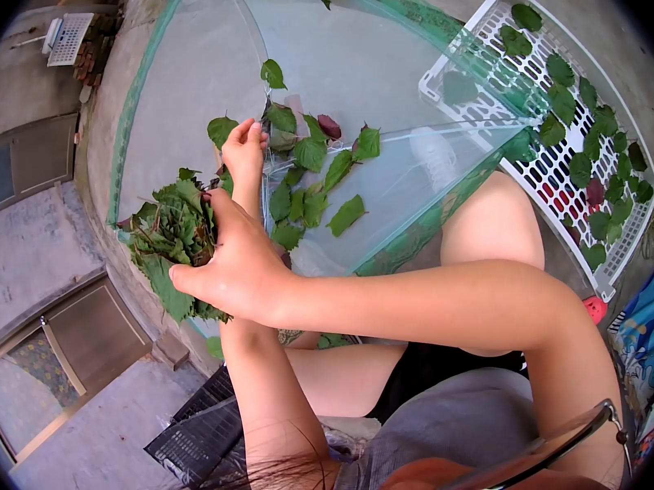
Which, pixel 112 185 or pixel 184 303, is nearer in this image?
pixel 184 303

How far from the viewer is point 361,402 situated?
45.1cm

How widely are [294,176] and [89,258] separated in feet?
8.101

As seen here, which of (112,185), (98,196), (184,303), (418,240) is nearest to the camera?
(184,303)

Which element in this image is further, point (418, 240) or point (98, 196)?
point (98, 196)

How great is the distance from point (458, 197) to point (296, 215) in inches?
12.57

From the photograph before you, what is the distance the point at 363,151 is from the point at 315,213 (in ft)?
0.411

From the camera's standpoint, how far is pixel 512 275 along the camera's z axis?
0.144m

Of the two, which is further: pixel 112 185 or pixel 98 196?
pixel 98 196

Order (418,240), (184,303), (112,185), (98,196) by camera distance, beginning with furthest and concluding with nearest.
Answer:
(98,196) → (112,185) → (418,240) → (184,303)

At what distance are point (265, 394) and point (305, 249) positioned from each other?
0.227 meters

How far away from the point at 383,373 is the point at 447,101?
56.3 cm

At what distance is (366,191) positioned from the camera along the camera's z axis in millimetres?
315

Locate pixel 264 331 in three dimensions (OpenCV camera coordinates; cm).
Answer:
(-8.6, 12.0, 32.5)

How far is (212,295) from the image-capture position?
161 millimetres

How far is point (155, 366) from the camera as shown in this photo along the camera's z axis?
1.467 metres

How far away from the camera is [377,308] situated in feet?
0.517

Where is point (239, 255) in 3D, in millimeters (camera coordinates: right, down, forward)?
(-62, 7, 170)

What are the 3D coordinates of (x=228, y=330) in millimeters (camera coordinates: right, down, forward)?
(-129, 111, 297)

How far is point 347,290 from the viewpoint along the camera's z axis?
164 mm

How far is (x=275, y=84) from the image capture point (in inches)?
14.92

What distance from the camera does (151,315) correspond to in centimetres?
170.6

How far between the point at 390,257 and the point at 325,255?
11.0 centimetres
